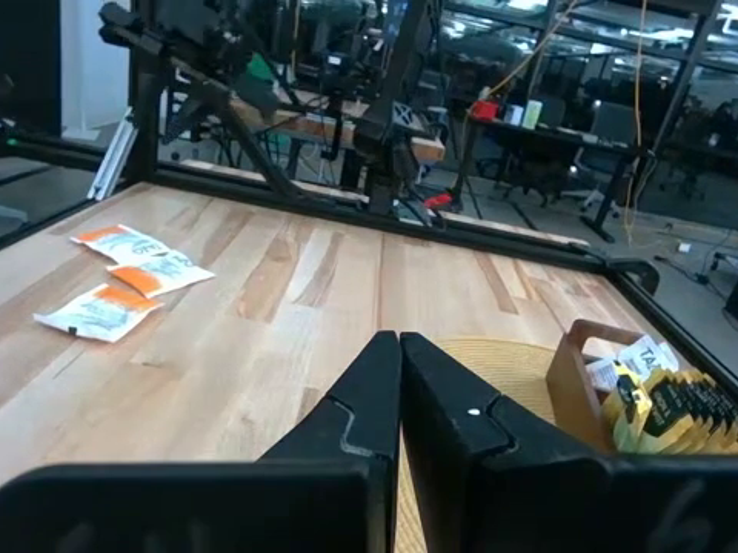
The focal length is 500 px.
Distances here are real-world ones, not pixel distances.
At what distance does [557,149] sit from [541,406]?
3433 millimetres

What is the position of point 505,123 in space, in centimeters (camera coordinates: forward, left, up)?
(333.8, -90.8, 102.3)

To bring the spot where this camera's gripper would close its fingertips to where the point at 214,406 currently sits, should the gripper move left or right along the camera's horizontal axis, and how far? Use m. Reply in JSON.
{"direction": "left", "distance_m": 0.112}

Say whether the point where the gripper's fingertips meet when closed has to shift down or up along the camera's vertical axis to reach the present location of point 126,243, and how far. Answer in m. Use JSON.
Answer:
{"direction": "up", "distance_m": 0.053}

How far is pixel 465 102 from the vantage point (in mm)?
3450

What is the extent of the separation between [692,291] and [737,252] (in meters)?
0.752

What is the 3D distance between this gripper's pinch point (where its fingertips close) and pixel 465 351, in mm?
362

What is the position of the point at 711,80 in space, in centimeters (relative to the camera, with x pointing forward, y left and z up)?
(349.6, -239.9, 137.5)

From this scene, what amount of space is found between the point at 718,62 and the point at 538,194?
1474 millimetres

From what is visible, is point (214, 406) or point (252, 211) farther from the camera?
point (252, 211)

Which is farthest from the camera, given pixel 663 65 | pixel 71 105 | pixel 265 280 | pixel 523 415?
pixel 663 65

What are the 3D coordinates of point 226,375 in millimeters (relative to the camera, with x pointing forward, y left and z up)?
(363, 104, -72)

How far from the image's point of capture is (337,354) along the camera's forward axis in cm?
41.8

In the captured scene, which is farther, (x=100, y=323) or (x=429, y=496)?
(x=100, y=323)

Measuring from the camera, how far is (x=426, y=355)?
3.62 inches

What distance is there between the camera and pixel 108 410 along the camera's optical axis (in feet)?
1.014

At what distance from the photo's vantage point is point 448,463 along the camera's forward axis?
7.2 centimetres

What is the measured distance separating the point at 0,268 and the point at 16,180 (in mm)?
1984

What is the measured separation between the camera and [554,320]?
0.559m

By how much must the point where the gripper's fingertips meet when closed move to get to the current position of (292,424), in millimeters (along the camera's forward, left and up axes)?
(222, 59, -81)

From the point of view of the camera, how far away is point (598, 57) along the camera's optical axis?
336.8 cm

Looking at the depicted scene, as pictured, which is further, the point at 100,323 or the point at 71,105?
the point at 71,105

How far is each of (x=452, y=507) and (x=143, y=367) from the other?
33.2 centimetres

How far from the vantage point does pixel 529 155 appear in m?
3.531

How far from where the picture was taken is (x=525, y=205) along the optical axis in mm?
3718

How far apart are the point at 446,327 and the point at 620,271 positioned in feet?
1.195

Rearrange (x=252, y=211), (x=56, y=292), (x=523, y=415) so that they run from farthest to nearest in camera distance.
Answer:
1. (x=252, y=211)
2. (x=56, y=292)
3. (x=523, y=415)
